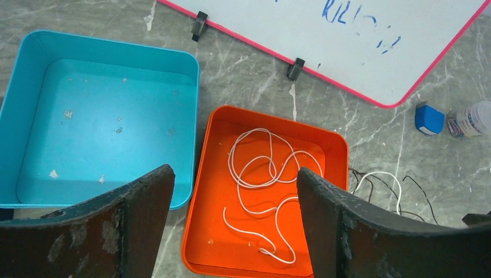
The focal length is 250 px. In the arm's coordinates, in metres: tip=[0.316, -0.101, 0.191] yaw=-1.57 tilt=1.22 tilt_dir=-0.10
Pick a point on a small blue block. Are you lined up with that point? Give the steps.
Small blue block: at (428, 117)
Spot straight below the gripper: (201, 196)
Gap right in the picture ≈ 0.379 m
Gap up in the picture ≈ 0.146 m
Picture right, in the arm's axes = (cos(yaw), sin(yaw)) = (cos(-1.57), sin(-1.57)) = (0.001, -1.000)
Picture up, in the arm's axes = (-sin(yaw), cos(yaw)) = (1.000, 0.001)
Move = gap right × picture right + gap up × picture up = 0.379 × (0.001, -1.000) + 0.146 × (1.000, 0.001) = (0.146, -0.379) m
Goal = tip + move = (0.316, -0.101) + (0.146, -0.379) = (0.462, -0.480) m
Length of the move = √(0.146² + (-0.379)²) = 0.406 m
Lined up (within 0.02 m)? 0.406 ≥ 0.02, so no
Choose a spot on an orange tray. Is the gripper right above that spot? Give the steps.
Orange tray: at (220, 253)
Spot straight below the gripper: (201, 196)
Gap right in the picture ≈ 0.029 m
Gap up in the picture ≈ -0.066 m
Picture right, in the arm's axes = (cos(yaw), sin(yaw)) = (cos(-1.57), sin(-1.57)) = (0.001, -1.000)
Picture up, in the arm's axes = (-sin(yaw), cos(yaw)) = (1.000, 0.001)
Move = gap right × picture right + gap up × picture up = 0.029 × (0.001, -1.000) + (-0.066) × (1.000, 0.001) = (-0.066, -0.029) m
Goal = tip + move = (0.316, -0.101) + (-0.066, -0.029) = (0.250, -0.130) m
Length of the move = √((-0.066)² + (-0.029)²) = 0.072 m
Lined up (within 0.02 m)? 0.072 ≥ 0.02, so no
